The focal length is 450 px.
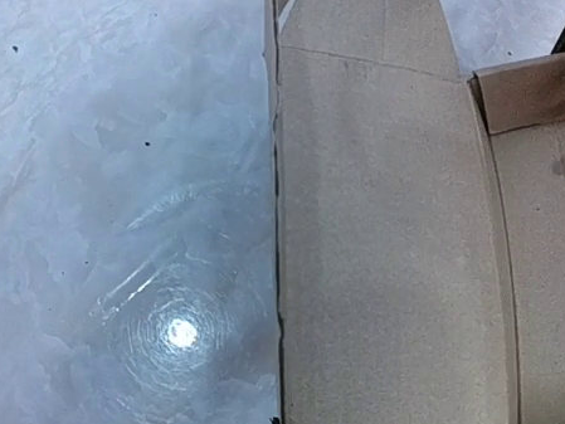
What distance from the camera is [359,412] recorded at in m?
0.140

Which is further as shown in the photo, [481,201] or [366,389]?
[481,201]

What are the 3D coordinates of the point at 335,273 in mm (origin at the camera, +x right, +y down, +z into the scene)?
(19, 22, 156)

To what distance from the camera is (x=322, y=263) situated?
0.156 m

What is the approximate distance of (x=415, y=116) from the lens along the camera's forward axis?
0.610ft

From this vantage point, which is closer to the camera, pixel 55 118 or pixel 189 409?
pixel 189 409

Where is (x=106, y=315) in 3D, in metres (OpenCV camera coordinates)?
(-0.082, 0.048, 0.193)

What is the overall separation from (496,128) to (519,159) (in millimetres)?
19

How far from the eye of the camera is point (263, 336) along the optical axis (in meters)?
0.191

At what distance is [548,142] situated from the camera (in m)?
0.192

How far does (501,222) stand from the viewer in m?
0.189

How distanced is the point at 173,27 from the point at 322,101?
0.389 ft

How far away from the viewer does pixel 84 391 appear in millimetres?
182

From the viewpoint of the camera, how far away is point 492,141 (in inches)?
8.29

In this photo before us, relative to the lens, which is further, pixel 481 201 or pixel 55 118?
pixel 55 118

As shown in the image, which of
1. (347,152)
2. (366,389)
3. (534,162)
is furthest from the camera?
(534,162)

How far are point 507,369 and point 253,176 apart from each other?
0.476ft

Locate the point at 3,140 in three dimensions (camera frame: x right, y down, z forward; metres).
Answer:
(-0.160, -0.043, 0.219)

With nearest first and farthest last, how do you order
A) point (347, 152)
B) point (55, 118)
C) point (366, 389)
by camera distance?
point (366, 389)
point (347, 152)
point (55, 118)

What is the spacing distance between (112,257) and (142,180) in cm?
4.1

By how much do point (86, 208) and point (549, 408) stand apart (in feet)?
0.790

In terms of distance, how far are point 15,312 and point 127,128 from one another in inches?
4.38

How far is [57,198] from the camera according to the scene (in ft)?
0.686
